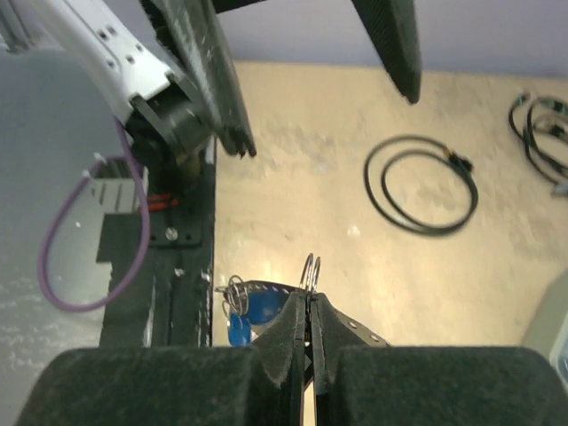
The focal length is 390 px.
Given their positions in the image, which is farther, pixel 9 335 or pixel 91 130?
pixel 91 130

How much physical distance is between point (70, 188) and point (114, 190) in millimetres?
54

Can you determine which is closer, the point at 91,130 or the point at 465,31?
the point at 91,130

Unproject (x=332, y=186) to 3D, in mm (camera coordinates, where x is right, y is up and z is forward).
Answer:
(70, 37, 545)

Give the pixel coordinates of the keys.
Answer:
(242, 311)

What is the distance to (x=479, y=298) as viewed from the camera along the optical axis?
469 millimetres

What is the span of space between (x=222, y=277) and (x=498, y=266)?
1.189 feet

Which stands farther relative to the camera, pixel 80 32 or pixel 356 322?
pixel 356 322

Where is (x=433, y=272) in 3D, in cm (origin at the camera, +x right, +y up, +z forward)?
(19.4, -7.8, 48.4)

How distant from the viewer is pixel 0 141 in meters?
0.533

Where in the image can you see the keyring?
(311, 271)

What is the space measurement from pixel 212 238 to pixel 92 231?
0.139 metres

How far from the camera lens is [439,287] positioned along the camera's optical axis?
0.473m

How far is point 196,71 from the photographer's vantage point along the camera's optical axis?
0.333 ft

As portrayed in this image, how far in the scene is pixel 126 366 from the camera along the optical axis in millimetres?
35

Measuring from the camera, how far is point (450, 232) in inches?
20.39

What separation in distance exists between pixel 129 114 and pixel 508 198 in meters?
0.528

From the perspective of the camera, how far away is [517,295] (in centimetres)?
47.6

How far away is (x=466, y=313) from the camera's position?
1.498ft
